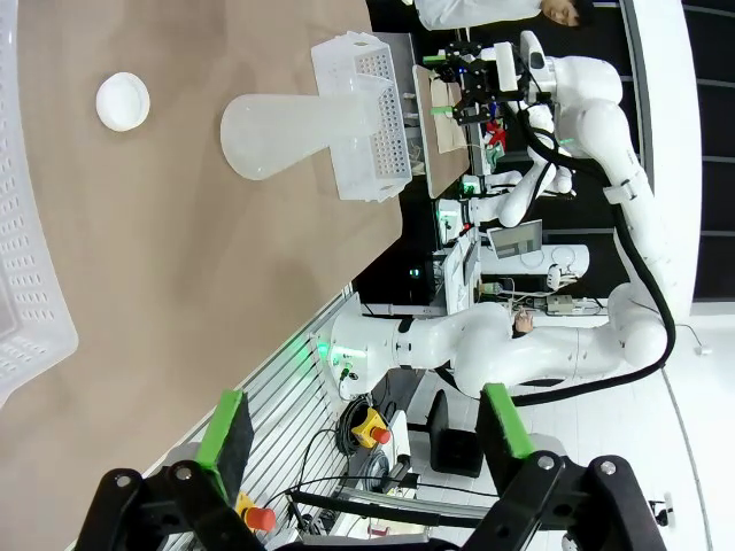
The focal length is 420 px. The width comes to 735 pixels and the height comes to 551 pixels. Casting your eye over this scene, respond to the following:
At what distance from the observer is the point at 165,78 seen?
34.3 cm

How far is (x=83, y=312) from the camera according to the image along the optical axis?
0.904 feet

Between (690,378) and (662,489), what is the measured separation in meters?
1.53

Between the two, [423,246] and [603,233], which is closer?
[423,246]

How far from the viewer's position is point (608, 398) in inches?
124.91

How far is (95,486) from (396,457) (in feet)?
3.27

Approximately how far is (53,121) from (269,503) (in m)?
0.70

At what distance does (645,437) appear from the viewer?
103.07 inches

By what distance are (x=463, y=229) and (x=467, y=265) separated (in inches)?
16.79

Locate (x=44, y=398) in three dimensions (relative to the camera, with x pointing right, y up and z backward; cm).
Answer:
(-23.9, -8.6, -23.5)

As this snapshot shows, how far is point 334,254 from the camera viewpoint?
0.68 m

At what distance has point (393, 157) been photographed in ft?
2.73

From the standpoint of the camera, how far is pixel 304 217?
0.59m

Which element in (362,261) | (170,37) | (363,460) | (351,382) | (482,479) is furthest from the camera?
(482,479)

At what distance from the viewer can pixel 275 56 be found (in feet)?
1.68

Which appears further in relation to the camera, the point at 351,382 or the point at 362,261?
the point at 351,382

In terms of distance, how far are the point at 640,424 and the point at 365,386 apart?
3.06 meters

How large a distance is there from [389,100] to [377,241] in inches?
11.50

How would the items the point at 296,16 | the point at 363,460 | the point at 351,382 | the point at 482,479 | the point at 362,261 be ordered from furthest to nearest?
the point at 482,479 → the point at 363,460 → the point at 351,382 → the point at 362,261 → the point at 296,16

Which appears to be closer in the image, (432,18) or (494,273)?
(432,18)

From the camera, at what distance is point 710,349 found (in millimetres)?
3318

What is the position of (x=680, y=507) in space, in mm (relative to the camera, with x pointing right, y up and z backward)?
(2116, -1514, -1913)

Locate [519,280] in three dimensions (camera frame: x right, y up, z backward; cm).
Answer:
(180.2, 3.0, -466.6)
